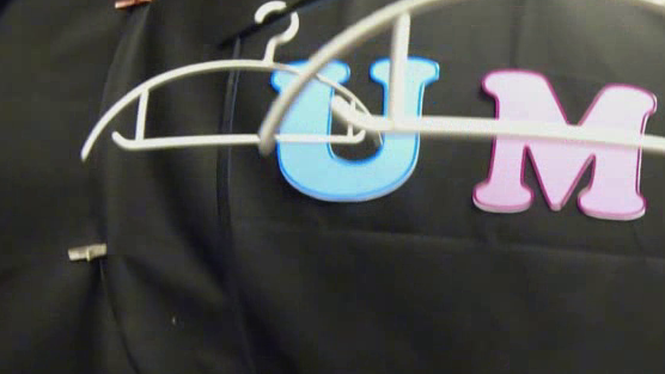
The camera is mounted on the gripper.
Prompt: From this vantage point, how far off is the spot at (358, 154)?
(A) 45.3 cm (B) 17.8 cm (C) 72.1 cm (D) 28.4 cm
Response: C

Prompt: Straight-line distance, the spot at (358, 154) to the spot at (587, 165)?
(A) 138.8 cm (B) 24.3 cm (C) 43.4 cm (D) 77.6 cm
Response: C

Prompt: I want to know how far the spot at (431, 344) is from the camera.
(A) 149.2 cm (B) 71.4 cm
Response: B

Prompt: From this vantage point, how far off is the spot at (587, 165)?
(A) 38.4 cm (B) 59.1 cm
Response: B

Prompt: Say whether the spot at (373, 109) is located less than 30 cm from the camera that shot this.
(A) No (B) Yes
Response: A

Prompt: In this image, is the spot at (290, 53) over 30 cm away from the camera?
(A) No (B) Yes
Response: B

